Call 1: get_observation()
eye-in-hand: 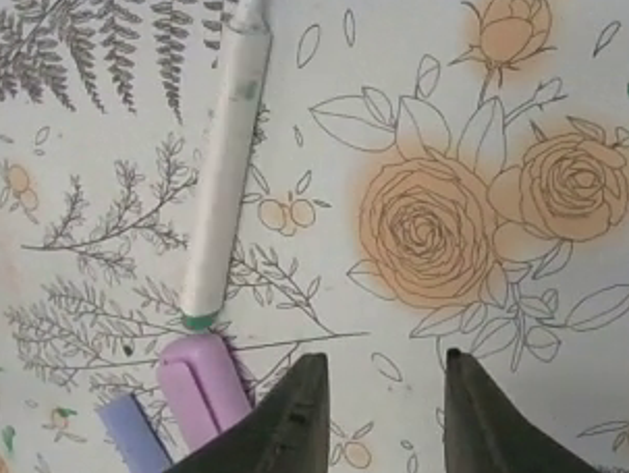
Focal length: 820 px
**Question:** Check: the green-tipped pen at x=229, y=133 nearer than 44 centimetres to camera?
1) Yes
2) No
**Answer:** 1

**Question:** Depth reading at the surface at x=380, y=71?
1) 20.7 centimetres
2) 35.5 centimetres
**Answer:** 1

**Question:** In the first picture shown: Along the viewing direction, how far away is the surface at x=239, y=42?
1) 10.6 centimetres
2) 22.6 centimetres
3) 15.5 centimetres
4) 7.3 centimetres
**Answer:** 2

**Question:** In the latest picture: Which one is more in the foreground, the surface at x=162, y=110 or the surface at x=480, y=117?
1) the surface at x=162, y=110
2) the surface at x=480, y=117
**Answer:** 2

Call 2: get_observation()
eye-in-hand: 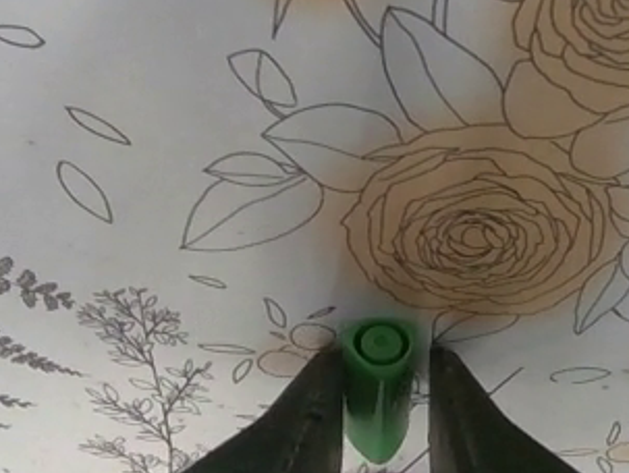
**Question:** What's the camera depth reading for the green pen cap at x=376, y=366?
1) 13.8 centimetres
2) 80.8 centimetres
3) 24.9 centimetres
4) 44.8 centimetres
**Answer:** 1

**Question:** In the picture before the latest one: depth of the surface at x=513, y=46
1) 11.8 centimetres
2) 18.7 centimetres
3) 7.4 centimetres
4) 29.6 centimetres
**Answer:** 2

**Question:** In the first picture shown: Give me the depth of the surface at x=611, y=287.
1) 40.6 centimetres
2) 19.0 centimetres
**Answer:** 2

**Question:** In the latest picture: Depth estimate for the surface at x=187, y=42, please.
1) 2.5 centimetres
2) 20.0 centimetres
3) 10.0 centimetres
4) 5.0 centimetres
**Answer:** 3

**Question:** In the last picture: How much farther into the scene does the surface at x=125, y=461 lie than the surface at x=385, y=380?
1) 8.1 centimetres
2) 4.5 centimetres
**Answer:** 2

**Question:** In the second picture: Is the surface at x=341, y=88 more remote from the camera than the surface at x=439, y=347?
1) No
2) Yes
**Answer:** 1

